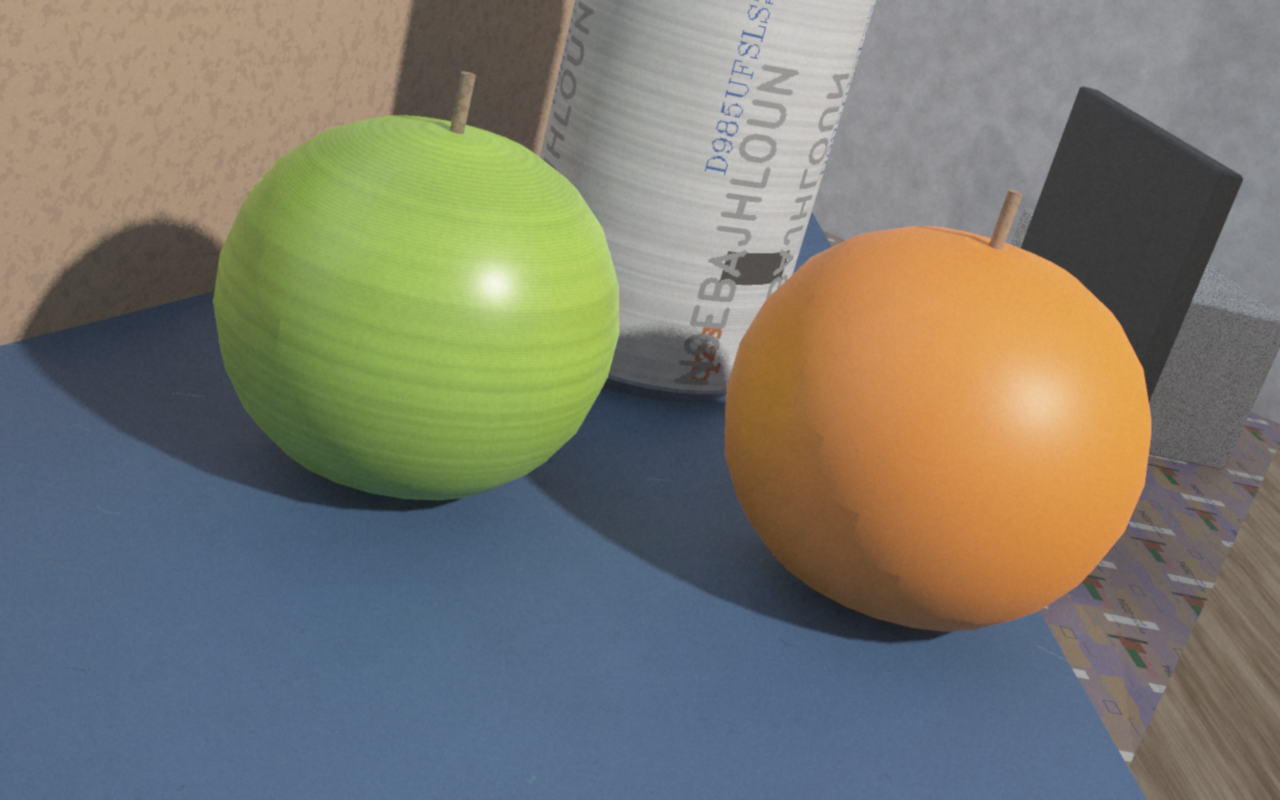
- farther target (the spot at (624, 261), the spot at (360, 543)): spot at (624, 261)
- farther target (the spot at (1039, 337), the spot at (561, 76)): spot at (561, 76)
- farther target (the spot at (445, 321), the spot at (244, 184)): spot at (244, 184)
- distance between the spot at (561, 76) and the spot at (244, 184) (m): 0.08
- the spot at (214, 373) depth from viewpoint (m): 0.29
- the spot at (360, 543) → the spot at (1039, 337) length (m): 0.12
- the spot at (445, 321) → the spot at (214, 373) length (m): 0.09
